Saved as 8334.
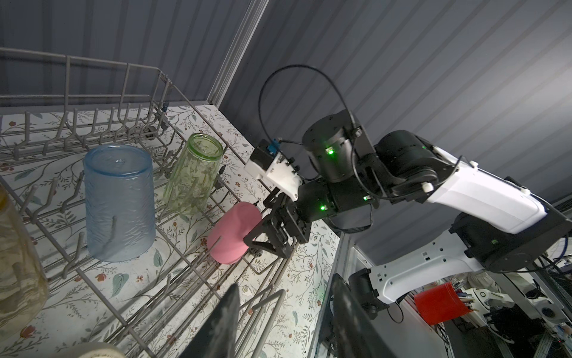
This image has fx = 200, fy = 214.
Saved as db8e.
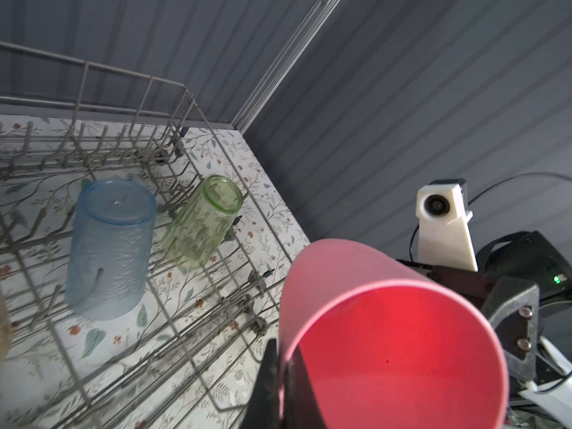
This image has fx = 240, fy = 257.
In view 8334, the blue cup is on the left.
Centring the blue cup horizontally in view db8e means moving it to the right.
